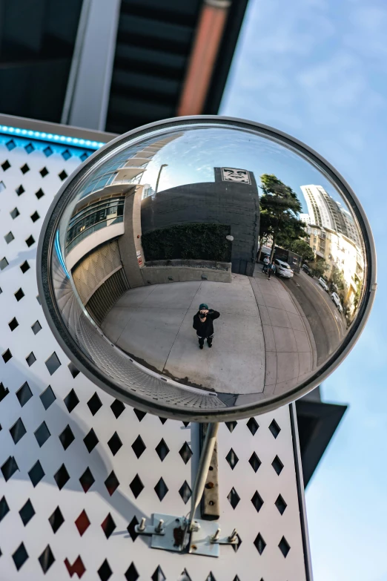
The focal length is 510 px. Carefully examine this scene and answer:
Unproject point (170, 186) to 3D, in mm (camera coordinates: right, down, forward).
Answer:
(-96, -425, 2092)

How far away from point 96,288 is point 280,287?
77 cm

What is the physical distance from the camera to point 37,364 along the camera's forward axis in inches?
132

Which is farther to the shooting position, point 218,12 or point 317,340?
point 218,12

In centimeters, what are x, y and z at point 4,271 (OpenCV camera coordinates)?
(-136, -13, 367)

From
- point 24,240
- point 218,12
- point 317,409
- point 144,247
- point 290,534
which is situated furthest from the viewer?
point 218,12

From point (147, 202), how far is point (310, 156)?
85 cm

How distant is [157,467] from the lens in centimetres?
309

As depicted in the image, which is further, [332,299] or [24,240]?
[24,240]

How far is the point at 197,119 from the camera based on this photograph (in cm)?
256

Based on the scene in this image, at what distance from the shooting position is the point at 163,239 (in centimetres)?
202

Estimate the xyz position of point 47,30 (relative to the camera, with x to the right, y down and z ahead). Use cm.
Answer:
(-226, -401, 790)

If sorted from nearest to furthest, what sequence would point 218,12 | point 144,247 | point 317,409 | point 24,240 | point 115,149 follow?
point 144,247, point 115,149, point 24,240, point 317,409, point 218,12

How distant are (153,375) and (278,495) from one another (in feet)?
4.96

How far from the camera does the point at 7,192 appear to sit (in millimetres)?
4012

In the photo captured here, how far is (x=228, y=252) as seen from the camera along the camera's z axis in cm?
201

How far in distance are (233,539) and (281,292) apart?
1627 millimetres

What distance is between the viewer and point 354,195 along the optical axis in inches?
94.1

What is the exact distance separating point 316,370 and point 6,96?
763 cm

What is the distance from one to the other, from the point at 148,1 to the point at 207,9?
3.27 ft

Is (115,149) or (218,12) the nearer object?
(115,149)

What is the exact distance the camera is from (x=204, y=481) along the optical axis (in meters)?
2.65

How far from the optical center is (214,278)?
6.51ft
